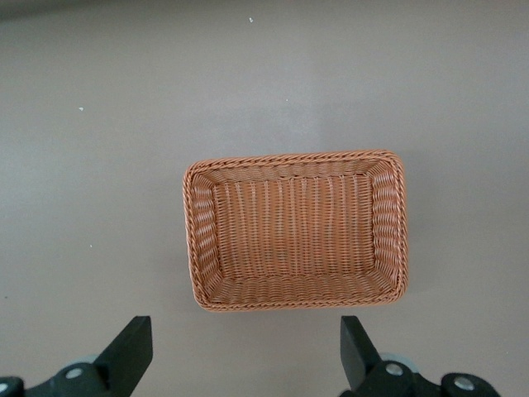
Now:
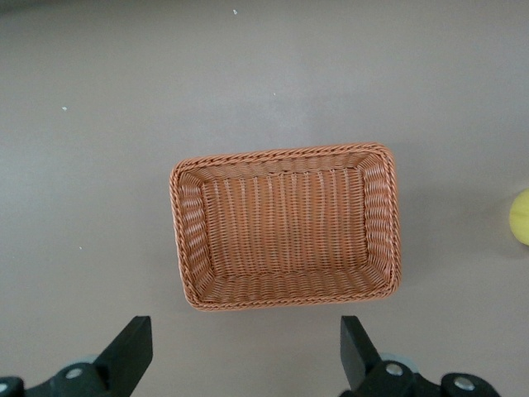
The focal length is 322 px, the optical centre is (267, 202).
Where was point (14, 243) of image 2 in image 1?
[25, 239]
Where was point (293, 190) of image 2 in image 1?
[302, 195]
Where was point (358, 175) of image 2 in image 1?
[367, 182]
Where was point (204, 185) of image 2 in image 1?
[215, 187]
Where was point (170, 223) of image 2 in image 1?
[182, 224]
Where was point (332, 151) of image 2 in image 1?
[343, 157]
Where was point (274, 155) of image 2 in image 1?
[286, 160]
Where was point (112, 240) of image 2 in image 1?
[122, 239]
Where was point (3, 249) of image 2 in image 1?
[14, 245]
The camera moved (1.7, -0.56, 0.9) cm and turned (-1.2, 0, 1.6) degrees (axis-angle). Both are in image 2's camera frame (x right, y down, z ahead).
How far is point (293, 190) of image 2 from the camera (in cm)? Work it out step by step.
Same point in image 1: (302, 195)
Lens distortion: small
Without the rotation = (302, 195) rotated by (1.2, 0, -1.6) degrees = (302, 187)
Parallax in x = 302 - 293 = 9 px, too small to triangulate
Depth ≈ 54.1 cm
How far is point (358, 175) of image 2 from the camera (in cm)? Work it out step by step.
Same point in image 1: (367, 182)
Lens distortion: small
Without the rotation = (367, 182) rotated by (1.2, 0, -1.6) degrees = (366, 172)
Parallax in x = 366 - 358 = 8 px, too small to triangulate
Depth ≈ 53.4 cm
